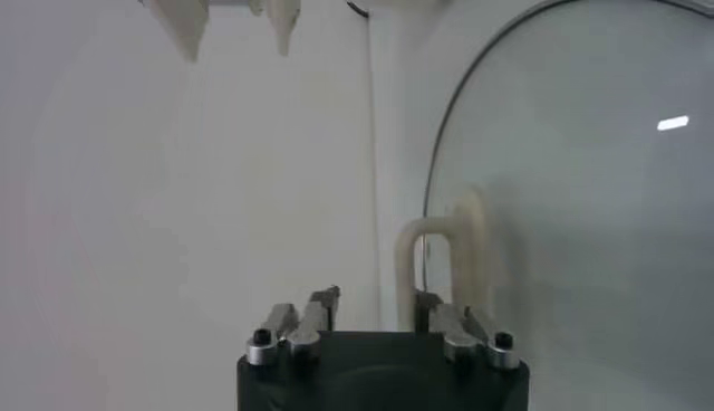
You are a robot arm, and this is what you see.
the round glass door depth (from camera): 16 cm
